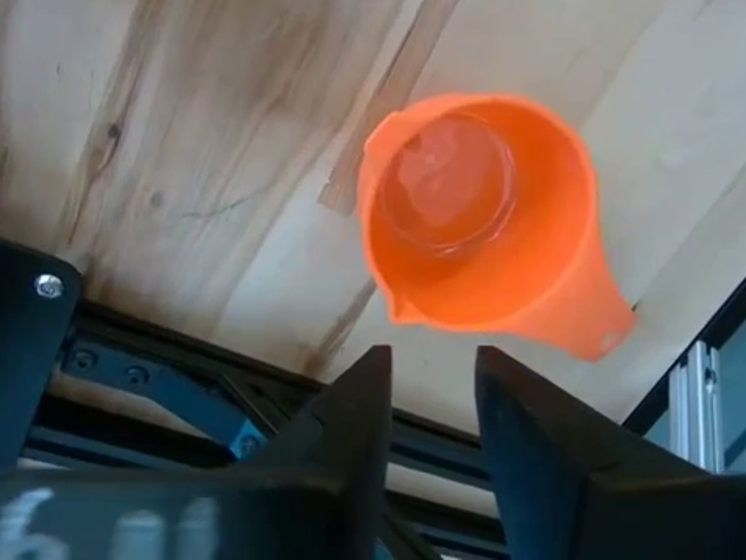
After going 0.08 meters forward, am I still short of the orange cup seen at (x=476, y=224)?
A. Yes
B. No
A

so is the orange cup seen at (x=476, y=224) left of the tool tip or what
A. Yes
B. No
B

